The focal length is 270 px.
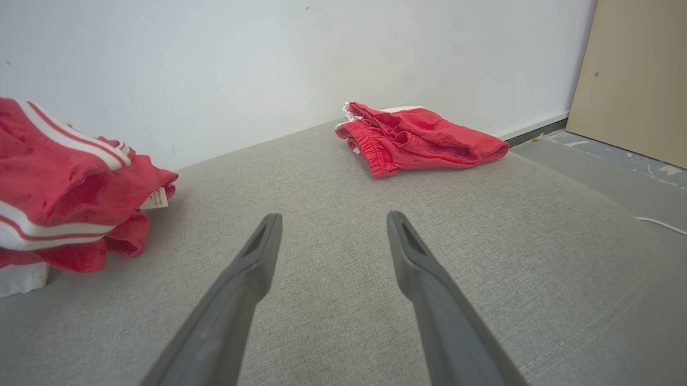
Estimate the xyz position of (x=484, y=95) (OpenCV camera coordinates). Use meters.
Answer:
(0.420, -0.355, 0.777)

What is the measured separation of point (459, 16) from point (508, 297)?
74.8cm

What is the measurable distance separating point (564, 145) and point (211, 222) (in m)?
1.080

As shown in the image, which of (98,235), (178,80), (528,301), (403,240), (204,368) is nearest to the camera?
(204,368)

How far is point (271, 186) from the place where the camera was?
324mm

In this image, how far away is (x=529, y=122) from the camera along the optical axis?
87.9 centimetres

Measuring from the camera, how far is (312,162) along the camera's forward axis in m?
0.359

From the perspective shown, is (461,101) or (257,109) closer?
(257,109)

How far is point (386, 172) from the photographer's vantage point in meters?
0.286

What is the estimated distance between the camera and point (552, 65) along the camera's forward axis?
2.605ft

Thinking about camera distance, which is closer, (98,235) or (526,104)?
(98,235)

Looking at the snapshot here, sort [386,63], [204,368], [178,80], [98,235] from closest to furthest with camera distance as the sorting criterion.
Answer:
[204,368]
[98,235]
[178,80]
[386,63]

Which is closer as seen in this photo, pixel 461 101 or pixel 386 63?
pixel 386 63

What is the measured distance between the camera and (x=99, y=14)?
1.485ft

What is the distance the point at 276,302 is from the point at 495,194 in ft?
0.745

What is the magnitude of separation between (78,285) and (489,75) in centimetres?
96.9

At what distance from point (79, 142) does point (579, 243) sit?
0.410 meters

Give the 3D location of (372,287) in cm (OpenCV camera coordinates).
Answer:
(2.1, 5.7, 20.0)

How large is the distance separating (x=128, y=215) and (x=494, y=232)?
32.0 cm

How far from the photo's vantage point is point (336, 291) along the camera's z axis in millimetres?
201

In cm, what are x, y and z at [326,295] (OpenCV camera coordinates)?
(-1.4, 6.3, 20.0)

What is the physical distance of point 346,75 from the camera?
64.3cm

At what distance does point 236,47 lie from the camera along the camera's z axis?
55.0 centimetres
